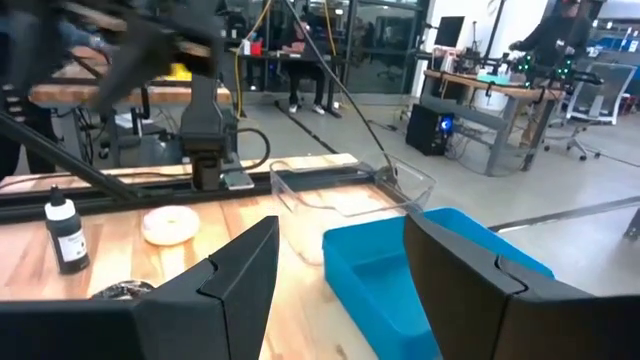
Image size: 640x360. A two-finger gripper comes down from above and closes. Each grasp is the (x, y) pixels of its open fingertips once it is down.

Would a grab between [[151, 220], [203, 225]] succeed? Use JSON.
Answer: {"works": true}

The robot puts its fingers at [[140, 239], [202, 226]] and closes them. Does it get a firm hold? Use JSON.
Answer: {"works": true}

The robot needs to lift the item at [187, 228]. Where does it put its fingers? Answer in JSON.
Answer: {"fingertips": [[140, 235], [202, 226]]}

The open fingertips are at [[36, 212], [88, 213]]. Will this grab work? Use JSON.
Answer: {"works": true}

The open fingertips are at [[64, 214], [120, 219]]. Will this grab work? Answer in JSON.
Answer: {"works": false, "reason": "finger_hits_object"}

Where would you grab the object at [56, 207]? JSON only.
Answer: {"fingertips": [[35, 220], [86, 209]]}

